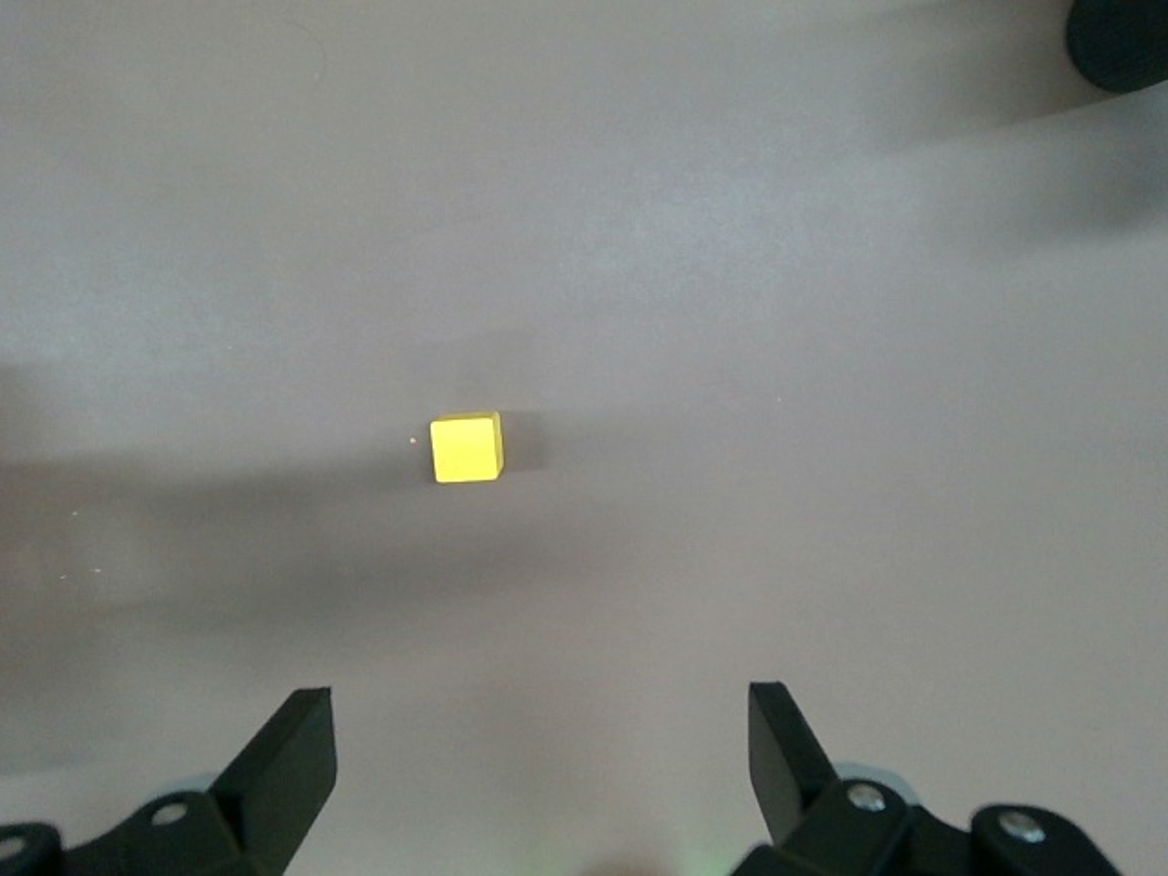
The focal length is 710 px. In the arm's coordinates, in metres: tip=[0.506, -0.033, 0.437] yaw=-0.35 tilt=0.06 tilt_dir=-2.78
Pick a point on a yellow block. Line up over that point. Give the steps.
Yellow block: at (468, 438)
Where the gripper would land: (594, 431)
Offset right in the picture ≈ -0.097 m
Offset up in the picture ≈ 0.002 m
Picture right, in the arm's axes = (cos(yaw), sin(yaw)) = (cos(-0.35), sin(-0.35)) = (0.939, -0.343)
Picture up, in the arm's axes = (-sin(yaw), cos(yaw)) = (0.343, 0.939)
Move = offset right × picture right + offset up × picture up = -0.097 × (0.939, -0.343) + 0.002 × (0.343, 0.939) = (-0.090, 0.035) m
New position = tip + move = (0.506, -0.033) + (-0.090, 0.035) = (0.416, 0.002) m
Length of the move = √((-0.090)² + 0.035²) = 0.097 m
Lined up before moving (within 0.02 m)? 0.097 ≥ 0.02, so no
